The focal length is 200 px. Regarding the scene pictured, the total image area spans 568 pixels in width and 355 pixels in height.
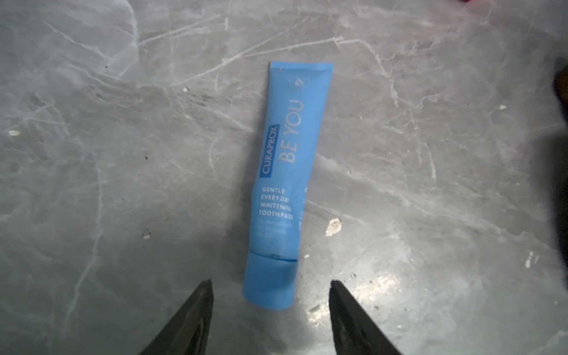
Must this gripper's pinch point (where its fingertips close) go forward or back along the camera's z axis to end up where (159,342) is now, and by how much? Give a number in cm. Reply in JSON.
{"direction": "back", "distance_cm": 3.6}

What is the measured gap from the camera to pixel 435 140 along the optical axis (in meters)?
0.15

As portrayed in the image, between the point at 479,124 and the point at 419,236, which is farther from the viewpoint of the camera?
the point at 479,124

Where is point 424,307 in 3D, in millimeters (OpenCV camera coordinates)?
(98, 80, 130)

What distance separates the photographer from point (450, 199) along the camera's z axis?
146mm

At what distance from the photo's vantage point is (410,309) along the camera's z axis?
12.9 cm

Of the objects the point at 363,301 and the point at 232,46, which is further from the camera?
the point at 232,46

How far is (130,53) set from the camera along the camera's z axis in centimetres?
14.2

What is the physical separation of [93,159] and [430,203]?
23.1 cm

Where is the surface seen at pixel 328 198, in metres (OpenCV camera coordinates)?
(0.036, 0.013, 0.137)

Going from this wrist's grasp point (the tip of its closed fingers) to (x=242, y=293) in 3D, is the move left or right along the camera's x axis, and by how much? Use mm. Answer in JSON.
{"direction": "left", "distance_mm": 21}

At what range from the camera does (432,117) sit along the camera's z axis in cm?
15.8

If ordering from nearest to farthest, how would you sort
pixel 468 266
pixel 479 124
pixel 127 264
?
pixel 127 264
pixel 468 266
pixel 479 124

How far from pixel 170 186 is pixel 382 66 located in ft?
0.60

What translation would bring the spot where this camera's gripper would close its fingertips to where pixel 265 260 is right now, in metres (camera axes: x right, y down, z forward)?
(-0.006, -0.008, 0.013)

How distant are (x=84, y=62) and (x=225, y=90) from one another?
9.8cm

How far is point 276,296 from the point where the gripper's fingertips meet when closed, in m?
0.01

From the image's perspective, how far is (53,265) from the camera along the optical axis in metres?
0.11

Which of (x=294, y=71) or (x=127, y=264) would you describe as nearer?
(x=127, y=264)

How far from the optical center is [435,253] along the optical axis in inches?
5.41

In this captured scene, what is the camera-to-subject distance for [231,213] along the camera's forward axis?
129mm

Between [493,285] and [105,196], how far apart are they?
0.26 m

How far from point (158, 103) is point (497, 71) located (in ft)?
0.92

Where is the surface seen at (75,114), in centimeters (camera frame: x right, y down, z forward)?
(-13.3, -4.0, 13.1)

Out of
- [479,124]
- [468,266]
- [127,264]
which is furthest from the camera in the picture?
[479,124]

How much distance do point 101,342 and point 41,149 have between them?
4.54 inches

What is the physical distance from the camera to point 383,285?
130mm
